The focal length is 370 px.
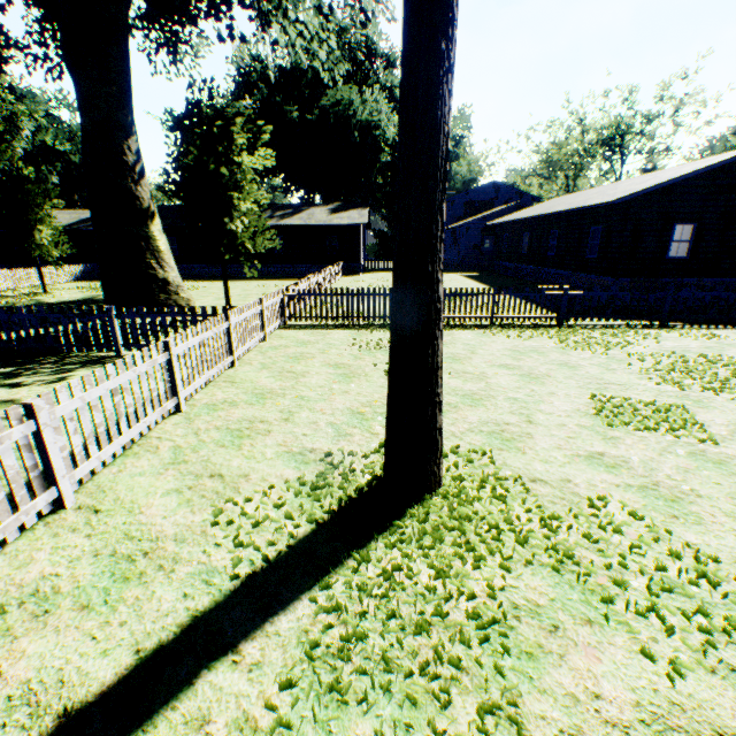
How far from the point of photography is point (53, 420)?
397 centimetres

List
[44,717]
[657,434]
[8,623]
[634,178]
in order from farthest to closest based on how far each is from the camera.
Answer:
[634,178]
[657,434]
[8,623]
[44,717]

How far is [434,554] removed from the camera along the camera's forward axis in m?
3.42

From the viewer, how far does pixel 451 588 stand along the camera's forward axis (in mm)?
3123

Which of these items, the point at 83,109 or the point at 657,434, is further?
the point at 83,109

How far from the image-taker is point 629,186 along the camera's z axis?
62.7ft

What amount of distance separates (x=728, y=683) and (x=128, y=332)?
38.8 ft

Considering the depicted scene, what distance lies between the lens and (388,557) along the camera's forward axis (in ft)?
11.3

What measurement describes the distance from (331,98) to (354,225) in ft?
61.3

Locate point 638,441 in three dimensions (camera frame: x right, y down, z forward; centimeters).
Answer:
(398, 107, 541)

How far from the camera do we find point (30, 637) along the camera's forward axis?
2.76 metres

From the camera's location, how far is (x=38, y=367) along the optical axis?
8.96m

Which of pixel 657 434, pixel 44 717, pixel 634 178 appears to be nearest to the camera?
pixel 44 717

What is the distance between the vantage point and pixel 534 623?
9.27 feet

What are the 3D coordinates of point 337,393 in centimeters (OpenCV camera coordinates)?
(-60, 51, 721)

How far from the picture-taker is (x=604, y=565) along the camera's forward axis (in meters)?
3.31

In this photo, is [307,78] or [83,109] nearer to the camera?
[83,109]

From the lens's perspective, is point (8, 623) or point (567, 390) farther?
point (567, 390)

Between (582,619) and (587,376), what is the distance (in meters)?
6.27

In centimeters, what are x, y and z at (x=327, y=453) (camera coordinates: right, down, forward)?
(-56, 118, 505)

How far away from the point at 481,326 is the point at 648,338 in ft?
16.0

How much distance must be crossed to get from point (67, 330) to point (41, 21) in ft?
82.6

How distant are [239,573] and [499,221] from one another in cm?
3475
